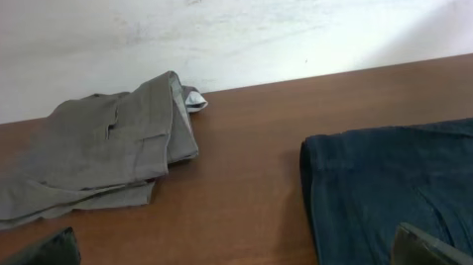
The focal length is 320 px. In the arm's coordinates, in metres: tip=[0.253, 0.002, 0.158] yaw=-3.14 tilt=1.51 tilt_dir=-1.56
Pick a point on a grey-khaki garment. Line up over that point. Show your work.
Grey-khaki garment: pixel (109, 140)
Spot straight below the gripper: below the image
Gap right in the image ≈ -0.192 m
Gap up in the image ≈ 0.301 m
Image right, in the arm's axes = (cos(yaw), sin(yaw)) = (cos(-3.14), sin(-3.14)) = (-1.000, -0.002)
Image up, in the arm's axes = (-sin(yaw), cos(yaw)) = (0.002, -1.000)
Move = gap right · image right + gap up · image up = -0.192 · (-1.000, -0.002) + 0.301 · (0.002, -1.000) = (0.193, -0.301) m
Target = tip + move = (0.253, 0.002) + (0.193, -0.301) = (0.446, -0.299) m
Distance to move = √(0.193² + (-0.301)²) = 0.358 m
Lined up before moving (within 0.02 m)? 0.358 ≥ 0.02, so no
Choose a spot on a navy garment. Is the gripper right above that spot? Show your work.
Navy garment: pixel (452, 177)
Spot straight below the gripper: below the image
Gap right in the image ≈ 0.192 m
Gap up in the image ≈ 0.182 m
Image right, in the arm's axes = (cos(yaw), sin(yaw)) = (cos(-3.14), sin(-3.14)) = (-1.000, -0.002)
Image up, in the arm's axes = (-sin(yaw), cos(yaw)) = (0.002, -1.000)
Move = gap right · image right + gap up · image up = 0.192 · (-1.000, -0.002) + 0.182 · (0.002, -1.000) = (-0.192, -0.182) m
Target = tip + move = (0.253, 0.002) + (-0.192, -0.182) = (0.061, -0.180) m
Distance to move = √((-0.192)² + (-0.182)²) = 0.265 m
Lined up (within 0.02 m)? 0.265 ≥ 0.02, so no
